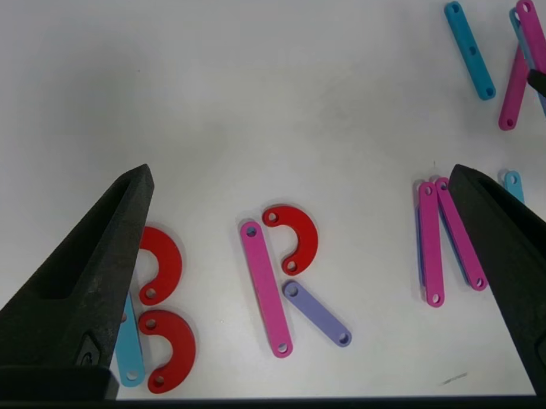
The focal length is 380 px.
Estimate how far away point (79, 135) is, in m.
0.339
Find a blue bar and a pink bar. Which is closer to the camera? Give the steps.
Blue bar: at (455, 15), depth: about 42.7 cm
Pink bar: at (252, 238), depth: about 35.6 cm
Depths: 35.6 < 42.7
Closer to the camera: pink bar
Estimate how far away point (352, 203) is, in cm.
39.2
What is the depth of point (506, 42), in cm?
45.1
